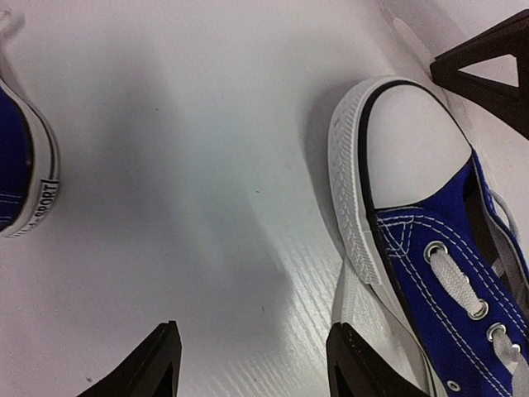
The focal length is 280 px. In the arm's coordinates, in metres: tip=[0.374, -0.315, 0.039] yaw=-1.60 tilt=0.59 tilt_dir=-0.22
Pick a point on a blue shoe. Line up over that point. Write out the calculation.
Blue shoe: pixel (28, 148)
Where the gripper would land: (249, 310)
Offset right in the image ≈ -0.105 m
Offset up in the image ≈ 0.072 m
Image right, in the arm's axes = (cos(yaw), sin(yaw)) = (cos(-1.60), sin(-1.60)) = (-0.029, -1.000)
Image up, in the arm's axes = (-sin(yaw), cos(yaw)) = (1.000, -0.029)
Move = offset right * image right + offset up * image up = -0.105 * (-0.029, -1.000) + 0.072 * (1.000, -0.029) = (0.075, 0.103) m
Goal = tip + move = (0.374, -0.315) + (0.075, 0.103) = (0.449, -0.212) m
Distance to move = sqrt(0.075^2 + 0.103^2) = 0.127 m
Lined up before the move (within 0.02 m)? 0.127 >= 0.02, so no
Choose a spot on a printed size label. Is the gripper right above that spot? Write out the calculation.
Printed size label: pixel (48, 190)
Where the gripper would land: (249, 310)
Offset right in the image ≈ -0.103 m
Offset up in the image ≈ 0.055 m
Image right, in the arm's axes = (cos(yaw), sin(yaw)) = (cos(-1.60), sin(-1.60)) = (-0.029, -1.000)
Image up, in the arm's axes = (-sin(yaw), cos(yaw)) = (1.000, -0.029)
Move = offset right * image right + offset up * image up = -0.103 * (-0.029, -1.000) + 0.055 * (1.000, -0.029) = (0.058, 0.101) m
Goal = tip + move = (0.374, -0.315) + (0.058, 0.101) = (0.432, -0.214) m
Distance to move = sqrt(0.058^2 + 0.101^2) = 0.116 m
Lined up (within 0.02 m)? 0.116 >= 0.02, so no
